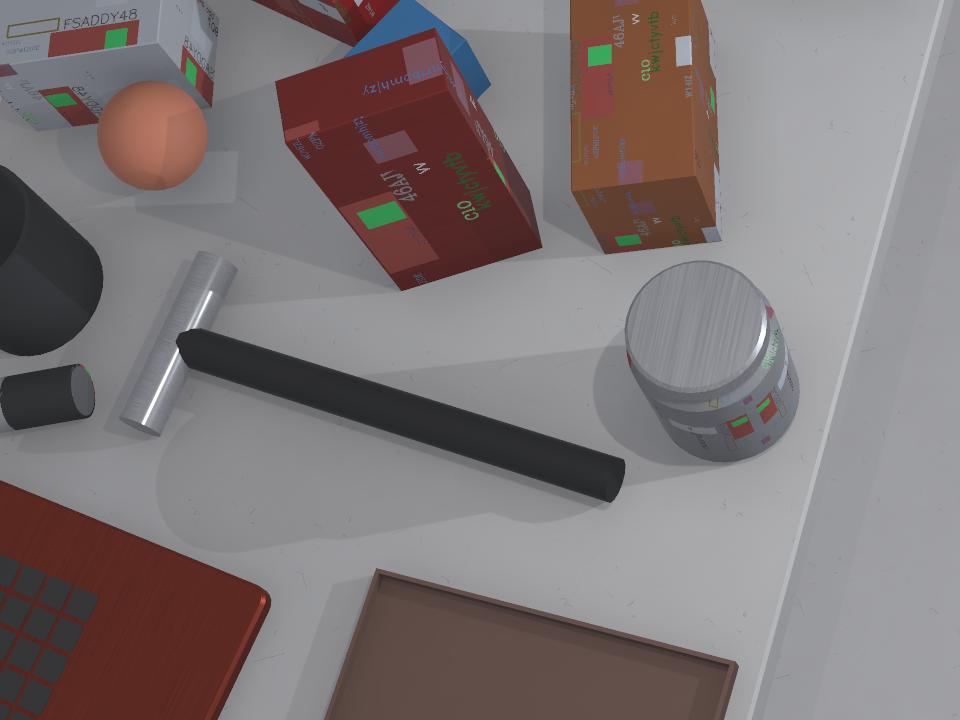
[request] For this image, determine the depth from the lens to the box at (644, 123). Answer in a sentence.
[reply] Along the camera's viewing axis, the box at (644, 123) is 1030 millimeters out.
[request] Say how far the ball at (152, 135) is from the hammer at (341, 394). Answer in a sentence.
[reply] Measured in 3D, the distance from the ball at (152, 135) to the hammer at (341, 394) is 202 millimeters.
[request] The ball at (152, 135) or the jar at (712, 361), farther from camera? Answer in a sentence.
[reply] In this photo, of the ball at (152, 135) and the jar at (712, 361), the more distant one is the ball.
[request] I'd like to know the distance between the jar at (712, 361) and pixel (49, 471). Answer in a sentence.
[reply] The distance of the jar at (712, 361) from pixel (49, 471) is about 429 millimeters.
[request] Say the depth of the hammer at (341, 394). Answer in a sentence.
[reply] The estimated depth of the hammer at (341, 394) from the camera is 1085 millimeters.
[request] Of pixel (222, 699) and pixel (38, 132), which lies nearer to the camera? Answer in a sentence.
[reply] Between pixel (222, 699) and pixel (38, 132), the one that comes first in depth is pixel (222, 699).
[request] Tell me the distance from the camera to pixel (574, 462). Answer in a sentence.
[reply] Pixel (574, 462) appears at a camera distance of 1029 millimeters.
